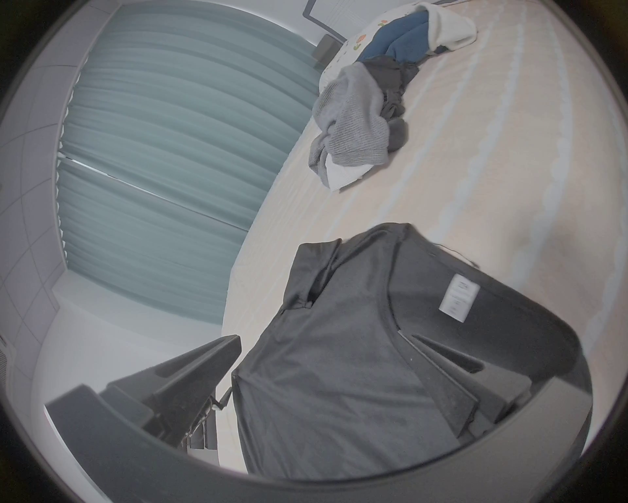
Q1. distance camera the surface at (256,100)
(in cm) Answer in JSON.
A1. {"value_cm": 97.2}

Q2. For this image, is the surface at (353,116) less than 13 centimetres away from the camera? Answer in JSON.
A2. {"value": false}

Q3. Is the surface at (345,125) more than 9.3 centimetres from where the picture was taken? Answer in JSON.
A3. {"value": true}

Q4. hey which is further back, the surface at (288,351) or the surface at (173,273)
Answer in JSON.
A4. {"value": "surface at (173,273)"}

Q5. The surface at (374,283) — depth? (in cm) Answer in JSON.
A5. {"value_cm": 17.0}

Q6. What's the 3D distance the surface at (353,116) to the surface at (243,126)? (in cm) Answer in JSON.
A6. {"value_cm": 131.1}

